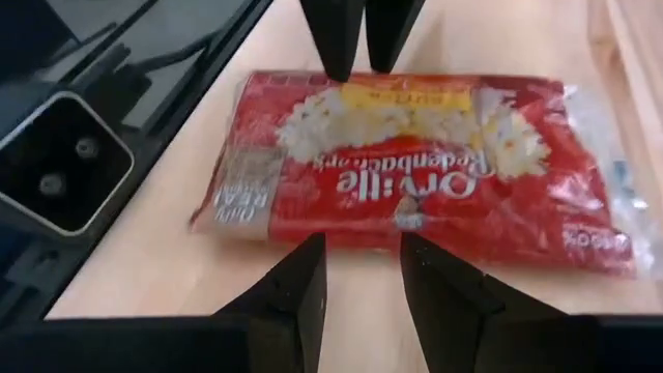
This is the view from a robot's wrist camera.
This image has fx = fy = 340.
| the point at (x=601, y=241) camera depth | 11.9 cm |
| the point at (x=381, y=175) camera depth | 13.4 cm |
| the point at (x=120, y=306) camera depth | 12.7 cm |
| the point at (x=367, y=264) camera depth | 13.2 cm |
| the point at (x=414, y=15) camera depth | 15.2 cm |
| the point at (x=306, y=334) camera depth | 6.9 cm |
